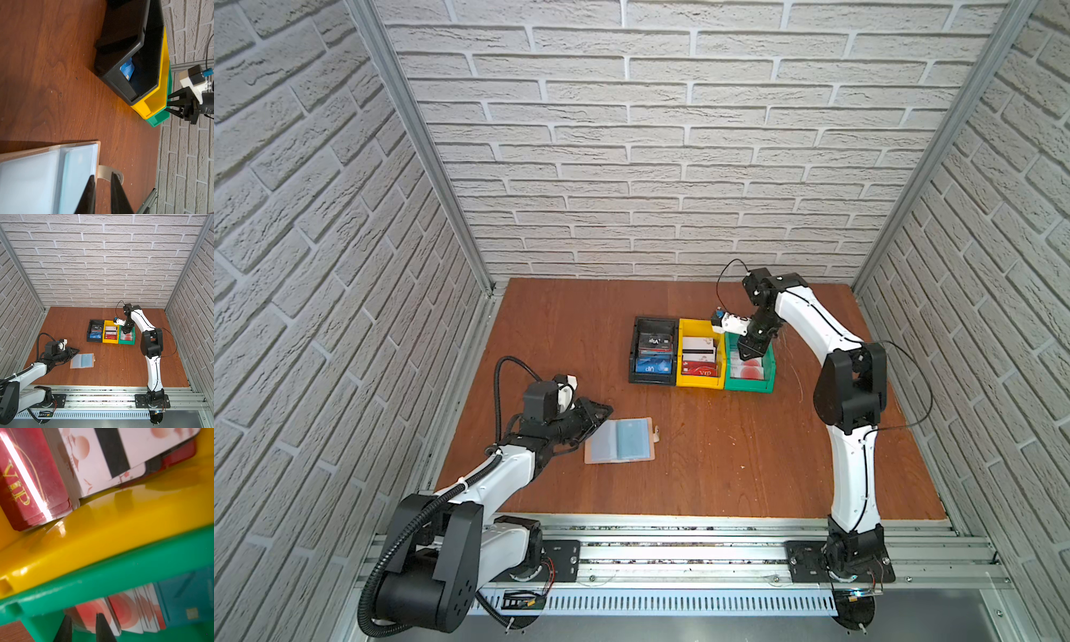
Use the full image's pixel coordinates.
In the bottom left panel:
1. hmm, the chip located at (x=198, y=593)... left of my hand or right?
To reach the chip located at (x=198, y=593), the hand has to go right.
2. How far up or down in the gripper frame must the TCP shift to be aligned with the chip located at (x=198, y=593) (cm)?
Aligning the fingers with the chip located at (x=198, y=593), as seen in the wrist camera, takes a vertical move of 0.9 centimeters up.
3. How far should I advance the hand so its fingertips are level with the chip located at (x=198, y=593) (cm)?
Depth-wise, along the approach, the chip located at (x=198, y=593) lies in front of the fingers by 1.8 centimeters.
